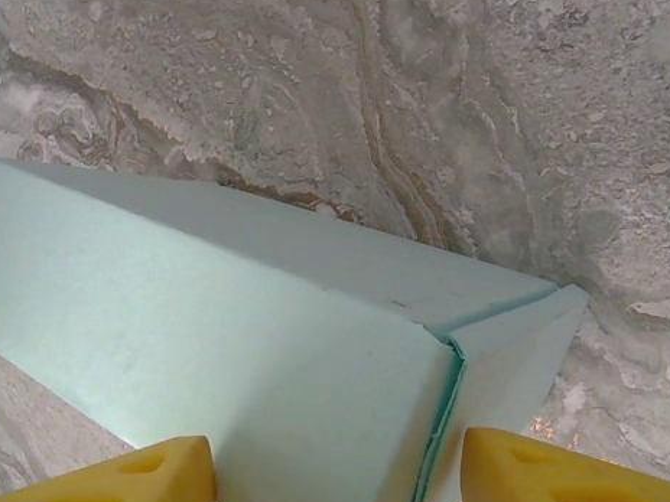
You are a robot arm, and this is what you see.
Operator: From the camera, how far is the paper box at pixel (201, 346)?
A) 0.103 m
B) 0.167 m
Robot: A)
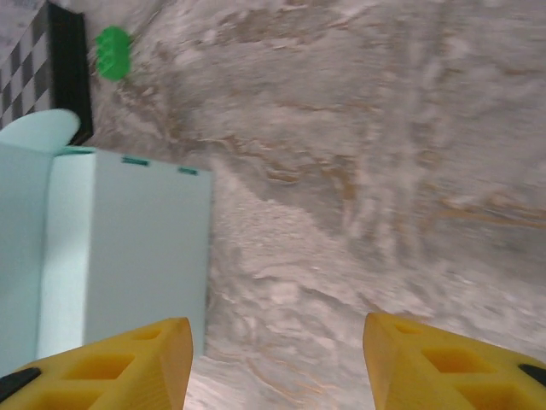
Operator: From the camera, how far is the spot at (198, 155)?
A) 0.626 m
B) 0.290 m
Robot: B)
